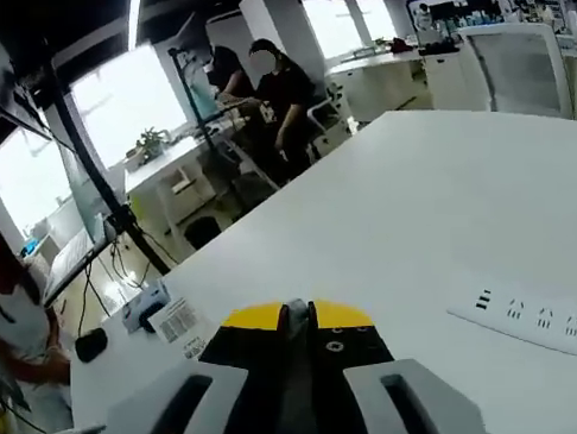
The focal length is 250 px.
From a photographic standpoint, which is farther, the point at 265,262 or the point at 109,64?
the point at 109,64

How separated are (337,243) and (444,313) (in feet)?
0.65

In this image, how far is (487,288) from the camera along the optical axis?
20.7 centimetres

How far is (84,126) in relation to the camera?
9.451 feet

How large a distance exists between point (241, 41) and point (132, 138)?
102.73 inches

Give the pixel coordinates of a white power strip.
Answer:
[544,322]

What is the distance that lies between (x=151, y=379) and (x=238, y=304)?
18.8cm

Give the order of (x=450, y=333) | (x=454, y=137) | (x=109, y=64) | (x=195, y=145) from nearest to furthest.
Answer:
1. (x=450, y=333)
2. (x=454, y=137)
3. (x=195, y=145)
4. (x=109, y=64)

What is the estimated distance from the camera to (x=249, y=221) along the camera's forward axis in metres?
0.53

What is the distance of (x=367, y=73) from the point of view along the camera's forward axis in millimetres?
2434

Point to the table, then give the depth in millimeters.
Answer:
[397,222], 357 millimeters

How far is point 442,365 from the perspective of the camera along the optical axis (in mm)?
174

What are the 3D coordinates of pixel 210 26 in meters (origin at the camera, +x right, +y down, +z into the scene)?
(-1.434, -3.354, 3.377)

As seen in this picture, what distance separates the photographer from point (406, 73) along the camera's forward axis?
9.311 feet

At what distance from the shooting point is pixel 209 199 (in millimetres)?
2935

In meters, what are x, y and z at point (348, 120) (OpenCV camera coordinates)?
(0.780, -1.232, 3.003)

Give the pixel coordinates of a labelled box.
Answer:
(178, 321)

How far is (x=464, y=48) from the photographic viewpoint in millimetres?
1382

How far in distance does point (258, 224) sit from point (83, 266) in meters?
0.43

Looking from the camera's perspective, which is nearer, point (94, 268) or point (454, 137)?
point (454, 137)
